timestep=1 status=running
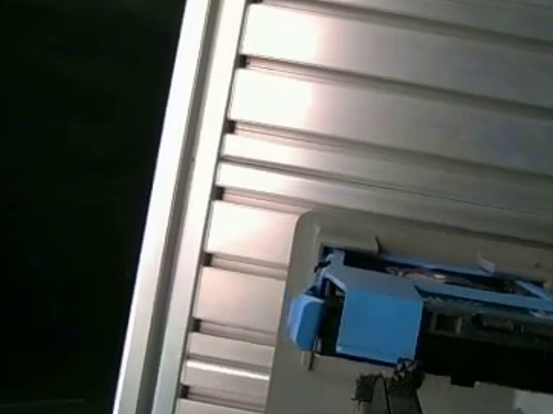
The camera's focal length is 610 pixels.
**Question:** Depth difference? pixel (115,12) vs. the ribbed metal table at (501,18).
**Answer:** 83.8 centimeters

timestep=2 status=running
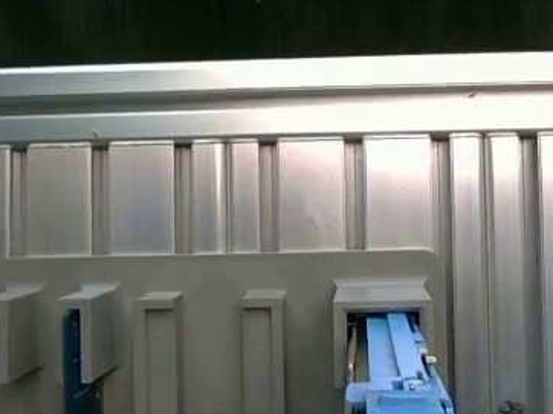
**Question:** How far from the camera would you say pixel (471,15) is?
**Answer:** 100.2 centimeters

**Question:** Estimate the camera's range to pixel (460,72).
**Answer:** 26.2 centimeters

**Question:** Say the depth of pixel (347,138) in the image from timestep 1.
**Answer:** 35.2 centimeters

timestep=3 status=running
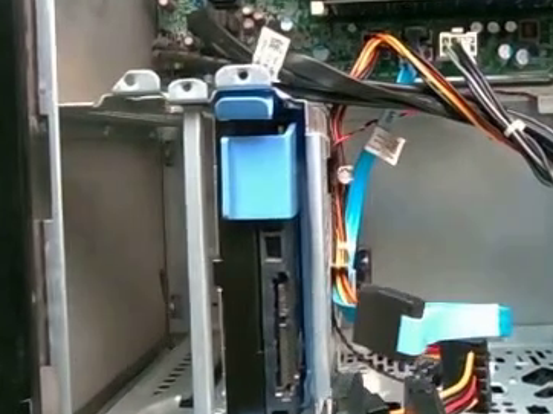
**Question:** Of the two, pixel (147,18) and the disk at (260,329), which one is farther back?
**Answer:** Pixel (147,18)

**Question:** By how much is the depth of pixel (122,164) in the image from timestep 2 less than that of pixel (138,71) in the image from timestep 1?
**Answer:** 88.7 centimeters

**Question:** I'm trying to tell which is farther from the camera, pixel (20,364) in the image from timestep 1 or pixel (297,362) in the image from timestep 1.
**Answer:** Pixel (20,364) in the image from timestep 1

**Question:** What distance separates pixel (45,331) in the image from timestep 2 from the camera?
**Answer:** 28.6 centimeters

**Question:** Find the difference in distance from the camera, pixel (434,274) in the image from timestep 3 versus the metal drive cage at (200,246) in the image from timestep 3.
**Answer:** 14.3 centimeters

